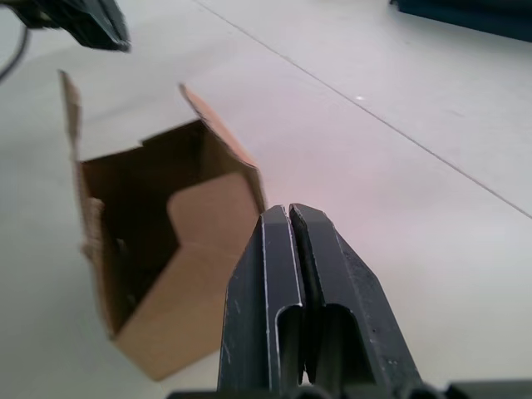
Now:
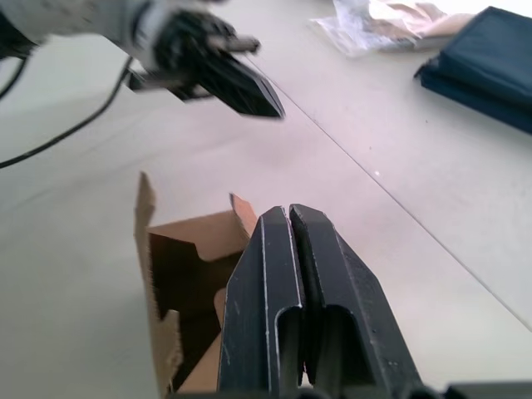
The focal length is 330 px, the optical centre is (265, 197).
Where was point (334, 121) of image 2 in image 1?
[307, 55]
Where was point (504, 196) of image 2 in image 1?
[501, 104]
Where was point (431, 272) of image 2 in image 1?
[430, 186]
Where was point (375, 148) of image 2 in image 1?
[354, 75]
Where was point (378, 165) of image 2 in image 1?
[359, 90]
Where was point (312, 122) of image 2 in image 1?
[283, 58]
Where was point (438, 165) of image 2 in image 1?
[425, 82]
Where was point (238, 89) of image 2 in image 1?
moved
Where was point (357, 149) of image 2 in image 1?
[334, 78]
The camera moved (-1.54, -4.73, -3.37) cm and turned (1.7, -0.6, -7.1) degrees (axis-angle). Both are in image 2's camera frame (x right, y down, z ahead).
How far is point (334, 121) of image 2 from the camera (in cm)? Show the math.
In image 1: (307, 55)
Lens distortion: small
With the camera's turn undone = (307, 55) rotated by (-1.7, 0.6, 7.1) degrees = (326, 73)
Shift in y = 73 - 121 = -48 px
Pixels from centre = 73 - 197 = -124 px
Depth = (focal length * move down - pixels from centre * move ahead) / shift = (330 * (-4.73) - (-124) * (-3.37)) / (-48) = (-1560.9 - 417.88) / (-48) = -1978.78 / (-48) = 41.2 cm
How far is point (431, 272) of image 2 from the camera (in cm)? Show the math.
In image 1: (430, 186)
Lens distortion: small
With the camera's turn undone = (430, 186) rotated by (-1.7, 0.6, 7.1) degrees = (434, 217)
Shift in y = 217 - 272 = -55 px
Pixels from centre = 217 - 197 = 20 px
Depth = (focal length * move down - pixels from centre * move ahead) / shift = (330 * (-4.73) - 20 * (-3.37)) / (-55) = (-1560.9 - (-67.4)) / (-55) = -1493.5 / (-55) = 27.2 cm
